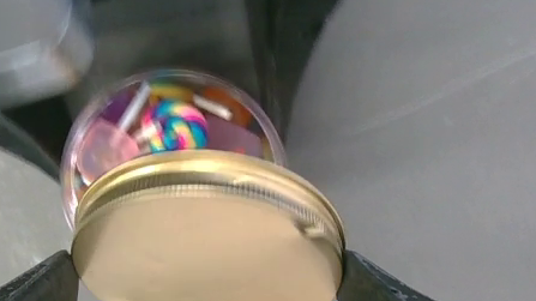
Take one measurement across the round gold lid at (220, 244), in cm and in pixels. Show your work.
Actual size ≈ 7.5 cm
Edge pixels: (75, 228), (341, 259)
Size in the image = √((341 - 75)² + (259 - 228)²) = 268 px
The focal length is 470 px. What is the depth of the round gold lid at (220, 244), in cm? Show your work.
Depth = focal length · actual size / size in the image = 470 · 7.5 / 268 = 13.2 cm
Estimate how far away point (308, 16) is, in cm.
13.5
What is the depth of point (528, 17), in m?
0.225
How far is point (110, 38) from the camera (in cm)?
21.2
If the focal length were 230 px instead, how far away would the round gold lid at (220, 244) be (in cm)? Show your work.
Depth = focal length · actual size / size in the image = 230 · 7.5 / 268 = 6.4 cm
